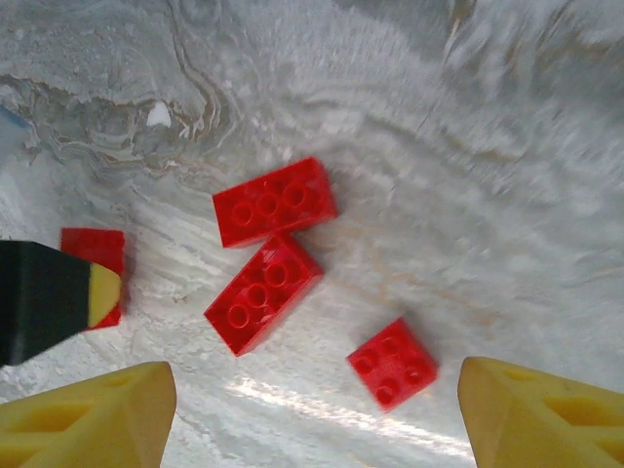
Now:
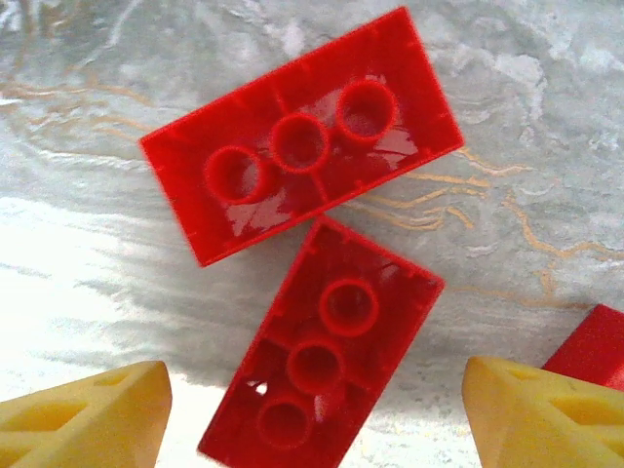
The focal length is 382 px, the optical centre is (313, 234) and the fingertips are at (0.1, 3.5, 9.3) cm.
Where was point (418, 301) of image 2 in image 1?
[302, 277]
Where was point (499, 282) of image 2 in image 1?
[359, 284]
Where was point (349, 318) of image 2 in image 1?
[275, 279]
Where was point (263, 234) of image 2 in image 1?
[249, 237]
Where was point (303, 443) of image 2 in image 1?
[243, 327]
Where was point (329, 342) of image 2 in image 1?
[264, 286]
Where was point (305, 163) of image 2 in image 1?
[270, 212]
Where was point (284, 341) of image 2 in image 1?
[247, 280]
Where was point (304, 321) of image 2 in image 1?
[256, 275]
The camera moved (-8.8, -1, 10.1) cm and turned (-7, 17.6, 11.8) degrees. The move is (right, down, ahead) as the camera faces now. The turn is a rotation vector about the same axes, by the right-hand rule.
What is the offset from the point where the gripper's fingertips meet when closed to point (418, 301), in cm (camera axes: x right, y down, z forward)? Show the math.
In image 1: (302, 277)
Lens distortion: small
Without the rotation = (302, 277) rotated by (7, -17.6, -11.8) degrees = (186, 245)
Disparity in x = 186 - 418 = -232 px
Pixels from centre = 186 - 313 = -127 px
Depth = (focal length * move right - pixels from centre * move ahead) / disparity = (382 * (-8.8) - (-127) * 10.1) / (-232) = (-3361.6 - (-1282.7)) / (-232) = -2078.9 / (-232) = 9.0 cm
Right of the camera = (x - centre x) * depth / focal length = (418 - 313) * 9.0 / 382 = 2.5 cm
Down from the camera = (y - centre y) * depth / focal length = (301 - 234) * 9.0 / 382 = 1.6 cm
From the fingertips = (right, down, depth) - fingertips = (2.5, 1.6, 9.0) - (0.1, 3.5, 9.3) = (2.4, -1.9, -0.3) cm
Between the fingers? no
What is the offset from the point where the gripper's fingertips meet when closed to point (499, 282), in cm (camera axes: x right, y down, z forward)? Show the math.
In image 1: (359, 284)
Lens distortion: small
Without the rotation = (359, 284) rotated by (7, -17.6, -11.8) degrees = (246, 239)
Disparity in x = 246 - 499 = -253 px
Pixels from centre = 246 - 313 = -67 px
Depth = (focal length * move right - pixels from centre * move ahead) / disparity = (382 * (-8.8) - (-67) * 10.1) / (-253) = (-3361.6 - (-676.7)) / (-253) = -2684.9 / (-253) = 10.6 cm
Right of the camera = (x - centre x) * depth / focal length = (499 - 313) * 10.6 / 382 = 5.2 cm
Down from the camera = (y - centre y) * depth / focal length = (282 - 234) * 10.6 / 382 = 1.3 cm
From the fingertips = (right, down, depth) - fingertips = (5.2, 1.3, 10.6) - (0.1, 3.5, 9.3) = (5.1, -2.2, 1.3) cm
Between the fingers? no
